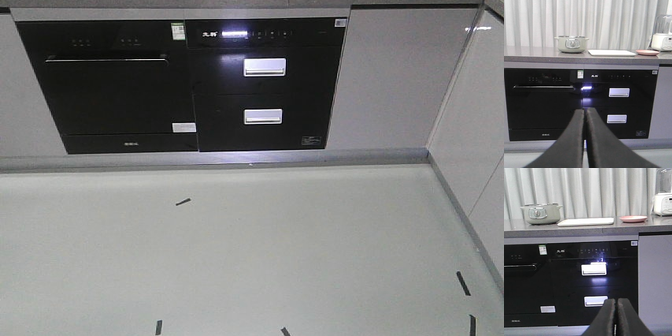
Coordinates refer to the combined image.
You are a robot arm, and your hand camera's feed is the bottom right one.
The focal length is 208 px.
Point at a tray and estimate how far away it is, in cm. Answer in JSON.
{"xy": [585, 221], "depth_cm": 145.4}
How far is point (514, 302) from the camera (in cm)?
146.3
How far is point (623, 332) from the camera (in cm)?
8.5
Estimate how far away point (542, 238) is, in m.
1.31
